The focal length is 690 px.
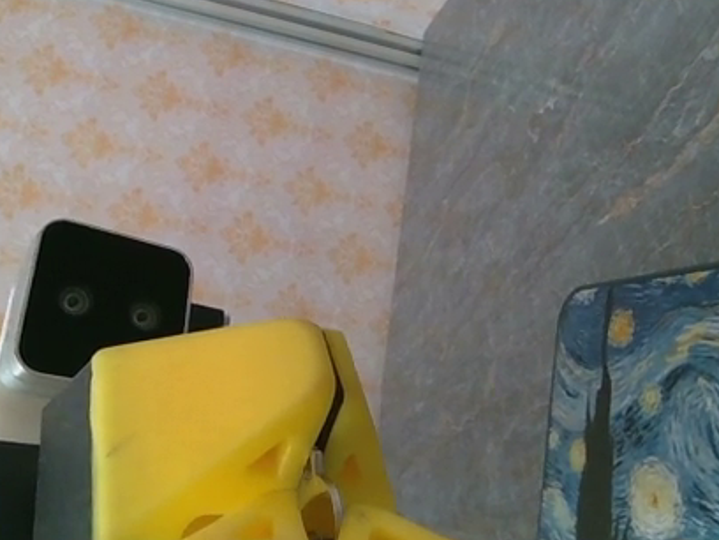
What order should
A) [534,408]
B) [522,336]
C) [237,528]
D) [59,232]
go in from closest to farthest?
1. [237,528]
2. [59,232]
3. [534,408]
4. [522,336]

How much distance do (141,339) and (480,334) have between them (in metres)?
0.36

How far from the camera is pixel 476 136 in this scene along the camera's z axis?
582 millimetres

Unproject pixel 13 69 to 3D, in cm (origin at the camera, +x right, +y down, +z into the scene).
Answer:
(-37.5, -21.7, 73.1)

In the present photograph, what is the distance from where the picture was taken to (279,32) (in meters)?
0.80

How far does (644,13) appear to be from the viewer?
0.38 m

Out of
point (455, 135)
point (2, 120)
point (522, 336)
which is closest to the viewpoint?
point (522, 336)

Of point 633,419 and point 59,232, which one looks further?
point 633,419

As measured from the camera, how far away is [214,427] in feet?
0.30

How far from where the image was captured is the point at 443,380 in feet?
1.82

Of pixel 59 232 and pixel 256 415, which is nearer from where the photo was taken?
pixel 256 415

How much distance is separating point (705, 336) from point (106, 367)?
6.32 inches

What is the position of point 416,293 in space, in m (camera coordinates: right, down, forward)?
(0.053, 0.022, 0.653)

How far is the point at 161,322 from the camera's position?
18.3cm

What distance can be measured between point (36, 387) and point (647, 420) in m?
0.17

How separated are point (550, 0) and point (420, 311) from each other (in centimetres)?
27.9

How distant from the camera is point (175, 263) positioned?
0.624 ft

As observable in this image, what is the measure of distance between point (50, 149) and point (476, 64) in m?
0.45

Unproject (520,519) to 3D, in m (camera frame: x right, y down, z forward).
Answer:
(0.095, 0.147, 0.406)

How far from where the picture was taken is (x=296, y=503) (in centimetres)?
8.9

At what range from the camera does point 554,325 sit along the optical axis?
1.348ft

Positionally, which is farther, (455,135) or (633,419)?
(455,135)

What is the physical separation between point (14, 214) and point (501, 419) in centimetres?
54.3
